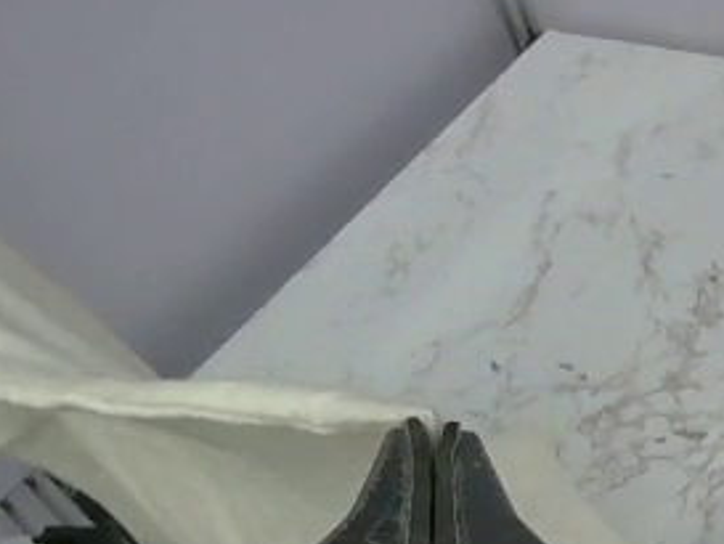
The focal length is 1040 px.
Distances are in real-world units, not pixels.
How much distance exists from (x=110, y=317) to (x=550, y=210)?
1.428 feet

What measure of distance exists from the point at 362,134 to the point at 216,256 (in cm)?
21.2

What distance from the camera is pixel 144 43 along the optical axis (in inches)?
38.01

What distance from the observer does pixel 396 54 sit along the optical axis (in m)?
1.145

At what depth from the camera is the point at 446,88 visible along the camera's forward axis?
1.204 metres

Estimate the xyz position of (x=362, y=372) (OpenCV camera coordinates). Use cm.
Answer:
(0.1, 9.0, 92.1)

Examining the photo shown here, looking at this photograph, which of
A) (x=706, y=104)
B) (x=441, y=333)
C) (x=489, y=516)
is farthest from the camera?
(x=706, y=104)

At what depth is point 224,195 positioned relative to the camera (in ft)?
3.490

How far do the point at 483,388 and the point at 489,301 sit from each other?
101mm

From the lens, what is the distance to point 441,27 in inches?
46.15

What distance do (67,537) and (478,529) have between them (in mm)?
662

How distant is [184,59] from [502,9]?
41.2 cm

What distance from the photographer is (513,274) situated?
92.7cm

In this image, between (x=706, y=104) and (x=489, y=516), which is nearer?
(x=489, y=516)

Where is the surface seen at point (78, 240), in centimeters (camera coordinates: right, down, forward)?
(-26.0, -2.9, 98.2)

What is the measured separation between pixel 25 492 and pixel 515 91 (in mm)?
647

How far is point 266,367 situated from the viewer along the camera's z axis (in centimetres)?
98.4

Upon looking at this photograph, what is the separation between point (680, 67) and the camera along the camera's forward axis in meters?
1.036

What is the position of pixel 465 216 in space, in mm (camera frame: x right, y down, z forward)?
(102, -54, 1016)

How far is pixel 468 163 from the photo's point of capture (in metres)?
1.075

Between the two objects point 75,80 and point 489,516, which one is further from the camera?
point 75,80

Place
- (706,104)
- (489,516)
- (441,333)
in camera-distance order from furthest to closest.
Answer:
(706,104)
(441,333)
(489,516)
